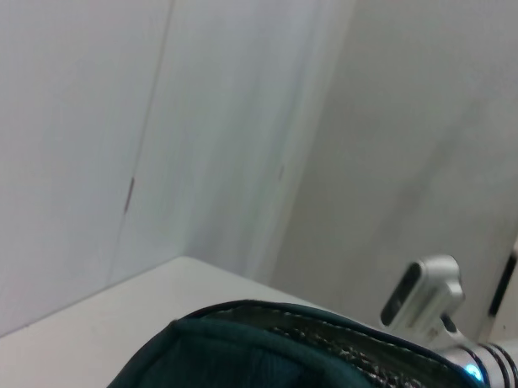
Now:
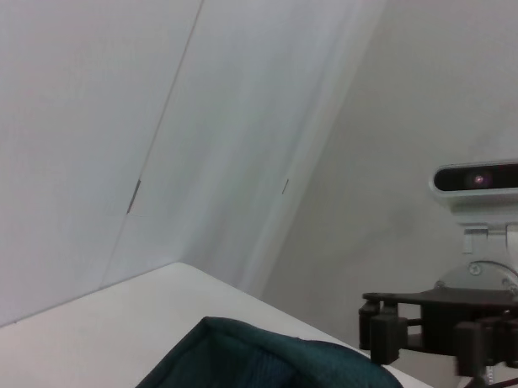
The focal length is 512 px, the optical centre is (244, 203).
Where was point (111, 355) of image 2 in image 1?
[122, 348]
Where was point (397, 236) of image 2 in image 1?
[398, 212]
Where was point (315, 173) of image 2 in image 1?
[310, 159]
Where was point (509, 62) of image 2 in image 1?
[491, 28]
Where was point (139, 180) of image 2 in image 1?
[133, 179]
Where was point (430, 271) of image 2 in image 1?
[433, 243]
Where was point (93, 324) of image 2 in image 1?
[103, 321]
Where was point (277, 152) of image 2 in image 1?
[268, 141]
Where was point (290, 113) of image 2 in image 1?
[277, 100]
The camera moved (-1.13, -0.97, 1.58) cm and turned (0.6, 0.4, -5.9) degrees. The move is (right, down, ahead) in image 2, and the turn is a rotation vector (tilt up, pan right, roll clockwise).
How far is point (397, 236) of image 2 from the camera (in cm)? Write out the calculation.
In image 1: (398, 212)
Lens distortion: small
With the camera's turn undone = (398, 212) rotated by (-0.6, -0.4, 5.9) degrees = (392, 233)
Shift in x = 392 - 397 = -5 px, too small to triangulate
Estimated depth ~ 154.8 cm
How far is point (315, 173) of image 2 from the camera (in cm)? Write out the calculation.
In image 1: (310, 159)
Lens distortion: small
With the camera's turn undone = (310, 159) rotated by (-0.6, -0.4, 5.9) degrees = (310, 171)
Shift in x = 310 - 315 = -5 px, too small to triangulate
Estimated depth ~ 158.8 cm
